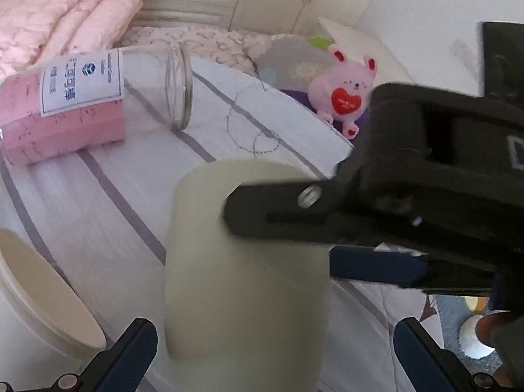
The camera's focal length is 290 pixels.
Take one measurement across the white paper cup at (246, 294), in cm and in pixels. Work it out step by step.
True size ≈ 6.4 cm
Edges: (165, 294), (328, 294)
Size in pixels = 328 - 165 = 163 px
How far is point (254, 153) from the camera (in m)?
0.210
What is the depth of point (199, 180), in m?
0.113
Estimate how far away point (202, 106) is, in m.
0.218
